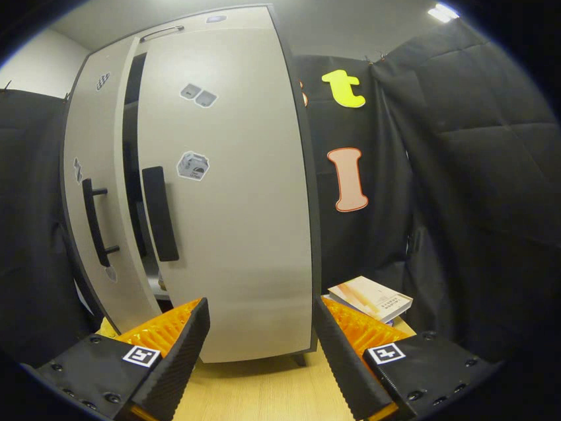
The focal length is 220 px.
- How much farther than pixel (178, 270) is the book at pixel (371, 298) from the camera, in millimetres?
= 319
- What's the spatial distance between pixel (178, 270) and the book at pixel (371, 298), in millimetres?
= 596
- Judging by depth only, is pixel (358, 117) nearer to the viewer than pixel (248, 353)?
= No.
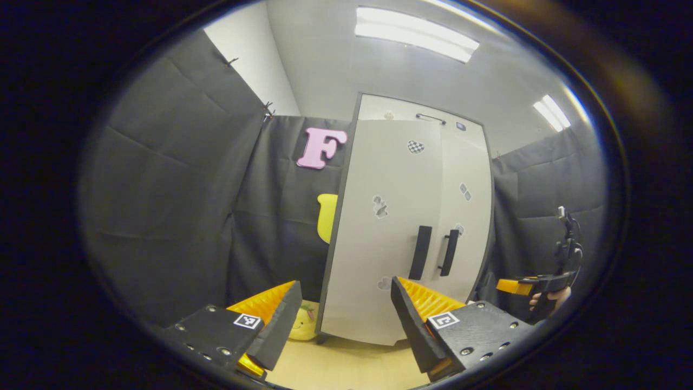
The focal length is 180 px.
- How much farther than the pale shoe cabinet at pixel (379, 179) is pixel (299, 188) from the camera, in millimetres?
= 533
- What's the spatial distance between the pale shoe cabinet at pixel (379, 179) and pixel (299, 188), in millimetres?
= 652
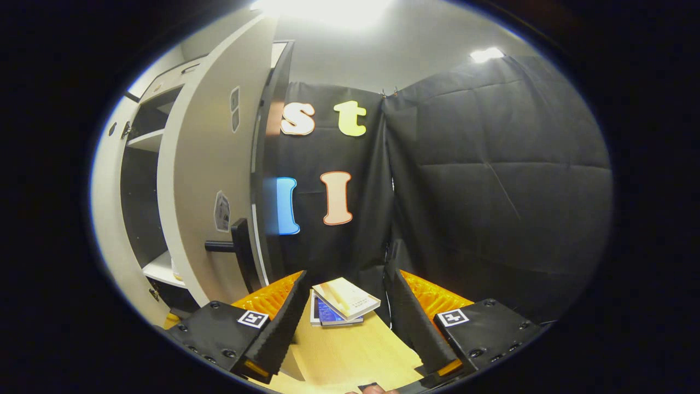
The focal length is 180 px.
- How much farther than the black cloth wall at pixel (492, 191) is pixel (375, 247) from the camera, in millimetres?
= 517
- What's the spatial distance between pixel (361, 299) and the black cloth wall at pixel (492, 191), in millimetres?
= 656
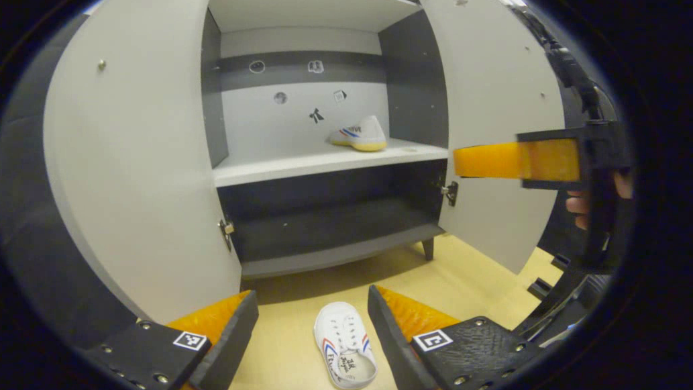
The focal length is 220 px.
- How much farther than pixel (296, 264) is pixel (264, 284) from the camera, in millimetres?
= 83
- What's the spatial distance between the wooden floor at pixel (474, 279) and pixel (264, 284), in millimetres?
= 518
